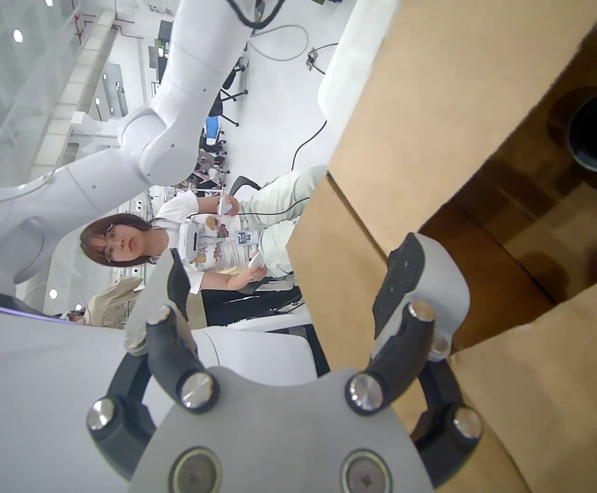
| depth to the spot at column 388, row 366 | 6 centimetres |
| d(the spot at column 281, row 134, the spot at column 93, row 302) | 189 centimetres |
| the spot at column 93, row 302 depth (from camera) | 121 centimetres |
